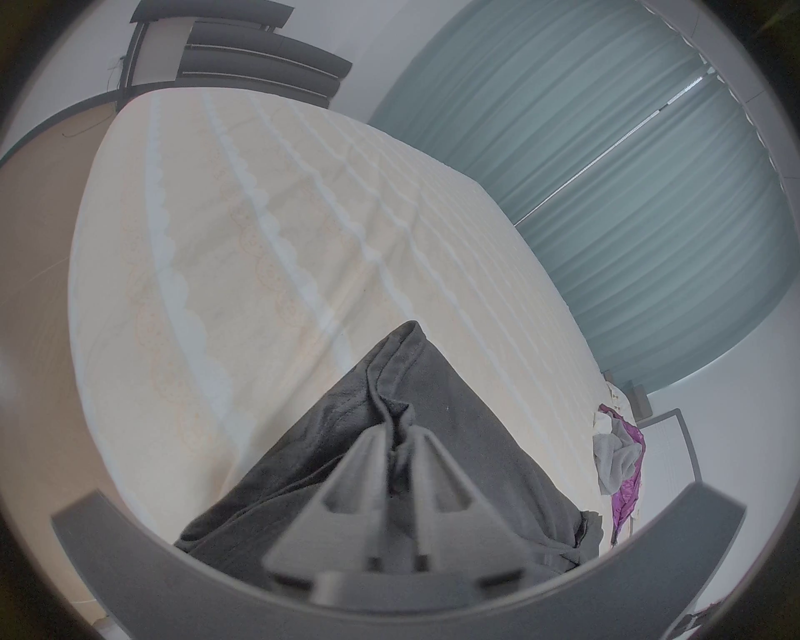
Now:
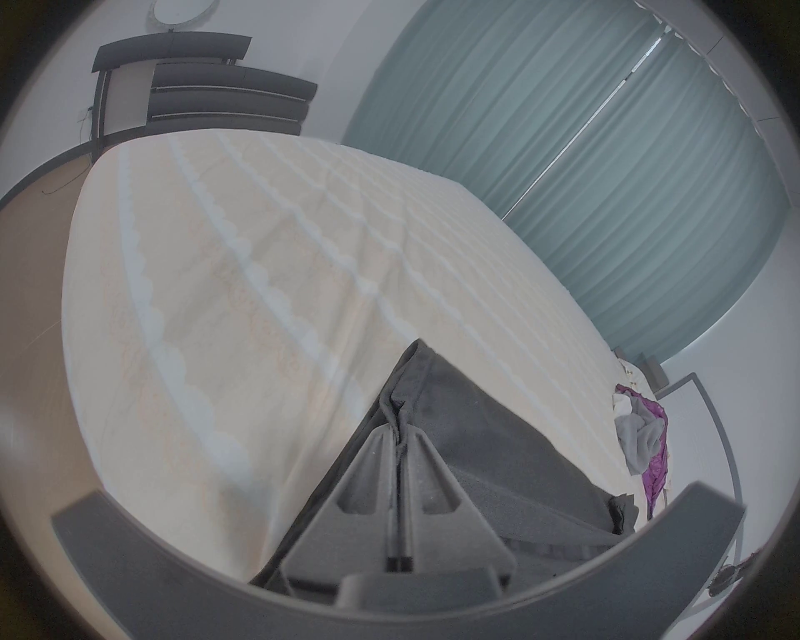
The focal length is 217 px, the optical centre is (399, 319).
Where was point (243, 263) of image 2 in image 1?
[258, 212]
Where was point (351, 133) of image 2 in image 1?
[378, 117]
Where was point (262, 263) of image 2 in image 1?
[276, 215]
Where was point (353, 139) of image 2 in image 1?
[379, 123]
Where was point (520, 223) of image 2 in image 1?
[531, 232]
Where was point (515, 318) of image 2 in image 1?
[509, 316]
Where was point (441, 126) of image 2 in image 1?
[469, 124]
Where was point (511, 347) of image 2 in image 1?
[501, 341]
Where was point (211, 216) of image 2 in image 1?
[234, 167]
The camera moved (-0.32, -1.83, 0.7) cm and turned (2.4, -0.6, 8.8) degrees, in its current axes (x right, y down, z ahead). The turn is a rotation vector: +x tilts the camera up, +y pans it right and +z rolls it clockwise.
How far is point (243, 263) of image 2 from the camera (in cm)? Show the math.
Same point in image 1: (258, 212)
Lens distortion: too large to triangulate
Depth: about 13.6 cm
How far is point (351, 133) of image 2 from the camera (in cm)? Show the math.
Same point in image 1: (378, 117)
Lens distortion: too large to triangulate
Depth: about 176.0 cm
